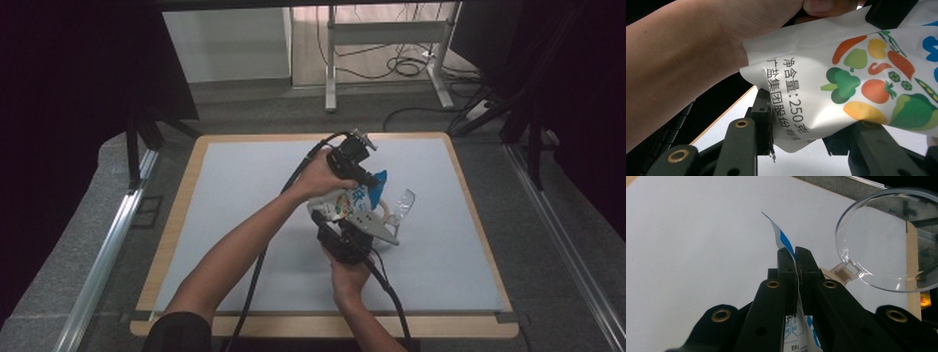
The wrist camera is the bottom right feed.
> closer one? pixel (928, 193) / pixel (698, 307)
pixel (928, 193)
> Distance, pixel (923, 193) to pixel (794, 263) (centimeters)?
around 8.4 cm
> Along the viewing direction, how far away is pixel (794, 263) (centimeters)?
around 9.8 cm
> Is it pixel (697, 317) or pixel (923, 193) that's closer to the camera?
pixel (923, 193)
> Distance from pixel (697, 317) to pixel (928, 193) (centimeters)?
around 25.5 cm
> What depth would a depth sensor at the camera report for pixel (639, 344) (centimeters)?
around 19.0 cm
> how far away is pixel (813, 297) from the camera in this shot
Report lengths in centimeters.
around 8.5 cm
